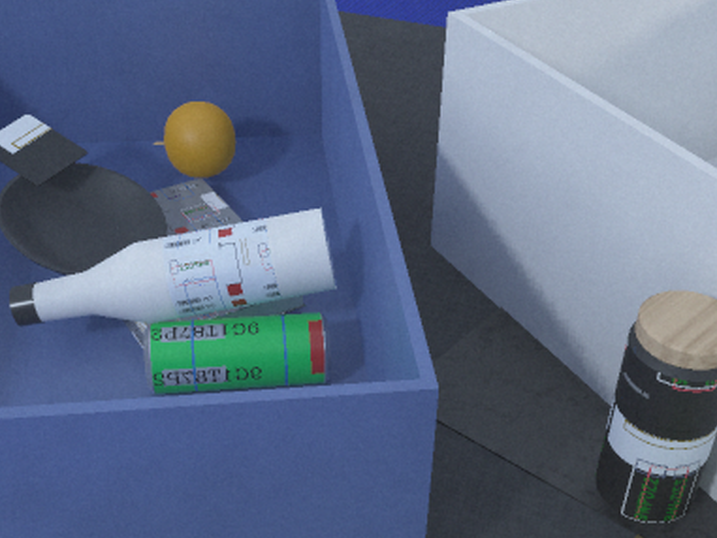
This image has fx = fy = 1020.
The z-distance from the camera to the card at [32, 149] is 88cm.
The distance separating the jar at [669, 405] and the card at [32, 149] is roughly 57cm.
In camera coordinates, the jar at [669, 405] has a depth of 60cm.
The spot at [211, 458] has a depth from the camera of 53cm.
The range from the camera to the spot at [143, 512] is 55cm.
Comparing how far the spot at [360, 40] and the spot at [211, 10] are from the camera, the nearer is the spot at [211, 10].
